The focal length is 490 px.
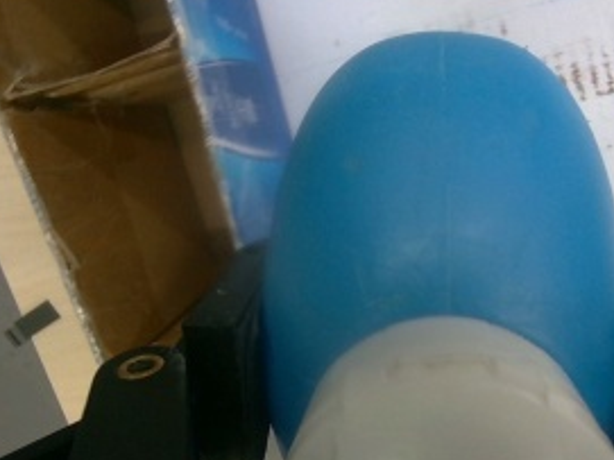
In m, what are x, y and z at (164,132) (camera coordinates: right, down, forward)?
(-0.108, -0.075, 0.398)

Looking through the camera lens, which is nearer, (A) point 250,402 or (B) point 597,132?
(A) point 250,402

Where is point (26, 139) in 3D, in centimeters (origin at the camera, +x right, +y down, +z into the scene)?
(-14.1, -4.6, 27.1)

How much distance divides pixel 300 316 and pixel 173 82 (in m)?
0.289

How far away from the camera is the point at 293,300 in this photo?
0.256 ft

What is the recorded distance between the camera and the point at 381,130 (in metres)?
0.075

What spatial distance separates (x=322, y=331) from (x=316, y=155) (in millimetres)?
28

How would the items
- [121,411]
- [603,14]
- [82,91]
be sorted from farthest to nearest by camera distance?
[603,14], [82,91], [121,411]

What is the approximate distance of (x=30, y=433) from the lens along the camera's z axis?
52.33 inches

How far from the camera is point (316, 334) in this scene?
74 millimetres

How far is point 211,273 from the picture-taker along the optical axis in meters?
0.415

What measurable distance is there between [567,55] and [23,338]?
565 millimetres

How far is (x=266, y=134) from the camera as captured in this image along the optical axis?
330 millimetres

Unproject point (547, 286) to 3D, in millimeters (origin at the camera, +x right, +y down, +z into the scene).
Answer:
(35, 8, 67)

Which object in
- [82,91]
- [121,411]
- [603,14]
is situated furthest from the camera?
[603,14]

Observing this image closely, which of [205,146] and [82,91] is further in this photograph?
[205,146]

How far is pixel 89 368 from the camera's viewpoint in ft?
1.673

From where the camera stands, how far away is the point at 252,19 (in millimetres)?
362

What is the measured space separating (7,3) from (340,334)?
297mm

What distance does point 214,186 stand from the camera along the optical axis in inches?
16.55

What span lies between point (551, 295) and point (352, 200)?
0.032 meters

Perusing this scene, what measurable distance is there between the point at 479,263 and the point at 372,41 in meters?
0.343

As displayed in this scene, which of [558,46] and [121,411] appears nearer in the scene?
[121,411]
